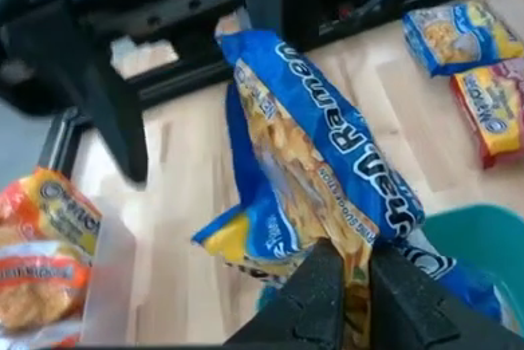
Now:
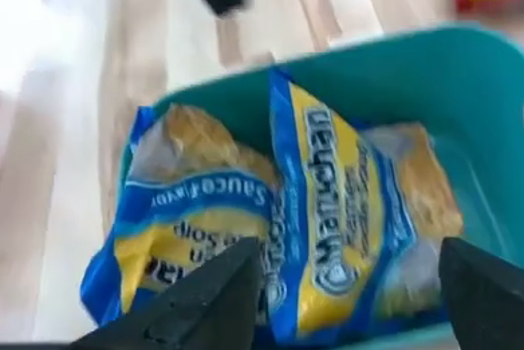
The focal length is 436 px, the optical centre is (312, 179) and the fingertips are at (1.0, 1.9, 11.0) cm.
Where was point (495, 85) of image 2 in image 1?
[514, 244]
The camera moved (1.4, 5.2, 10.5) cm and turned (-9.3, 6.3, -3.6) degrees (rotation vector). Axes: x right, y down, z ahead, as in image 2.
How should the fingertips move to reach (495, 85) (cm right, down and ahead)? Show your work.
Same point in image 1: (514, 244)
Lens distortion: small
Corrected for the turn = (514, 244) rotated by (9.3, -6.3, 3.6) degrees = (454, 182)
Disparity in y = 182 - 85 = 97 px
Pixels from centre = 182 - 179 = 3 px
Depth = (focal length * move down - pixels from centre * move ahead) / disparity = (436 * 5.2 - 3 * 10.5) / 97 = (2267.2 - 31.5) / 97 = 2235.7 / 97 = 23.0 cm
Right of the camera ≈ 9.8 cm
Down from the camera ≈ -5.1 cm
From the fingertips = (right, down, depth) - fingertips = (9.8, -5.1, 23.0) - (1.0, 1.9, 11.0) = (8.8, -7.0, 12.0) cm
Between the fingers? no
